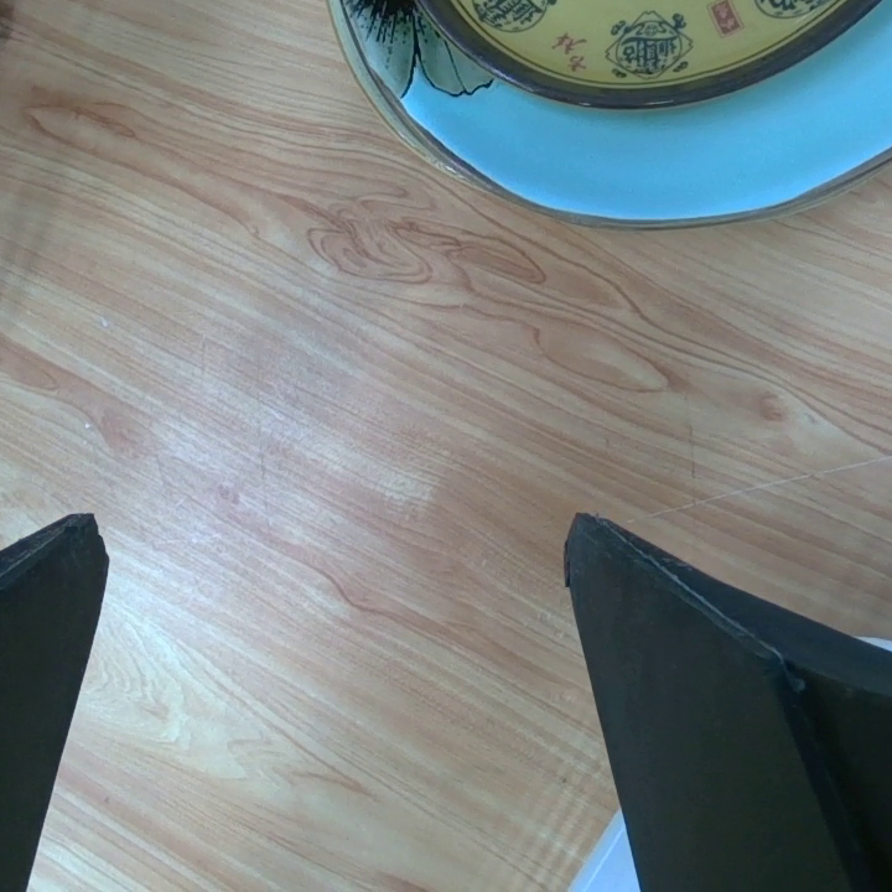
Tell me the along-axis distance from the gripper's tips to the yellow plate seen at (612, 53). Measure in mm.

Something like 149 millimetres.

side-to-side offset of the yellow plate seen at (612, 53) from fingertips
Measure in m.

Estimate: 0.080 metres to the right.

